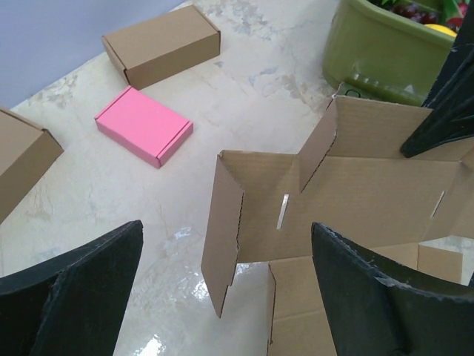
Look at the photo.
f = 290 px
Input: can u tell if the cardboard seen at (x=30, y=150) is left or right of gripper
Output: left
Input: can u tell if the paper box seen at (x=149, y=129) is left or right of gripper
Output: left
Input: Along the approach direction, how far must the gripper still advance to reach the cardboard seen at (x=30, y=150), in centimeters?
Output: 20.8
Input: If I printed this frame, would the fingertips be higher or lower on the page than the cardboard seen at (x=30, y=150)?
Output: lower
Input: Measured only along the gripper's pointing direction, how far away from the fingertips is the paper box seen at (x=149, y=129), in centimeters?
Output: 26.8
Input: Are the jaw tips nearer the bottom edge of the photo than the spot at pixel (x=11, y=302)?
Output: no
